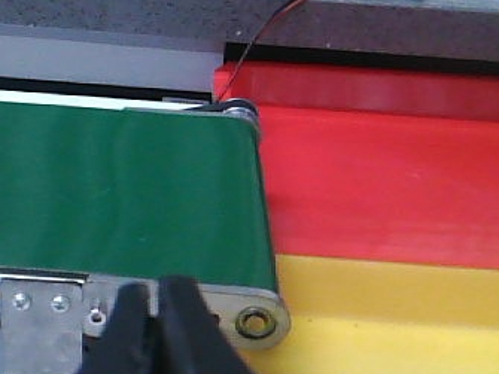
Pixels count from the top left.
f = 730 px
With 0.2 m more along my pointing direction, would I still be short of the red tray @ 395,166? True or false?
true

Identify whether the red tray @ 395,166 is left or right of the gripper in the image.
right

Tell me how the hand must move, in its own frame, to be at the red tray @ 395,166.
0.166 m right, then 0.128 m down, then 0.378 m forward

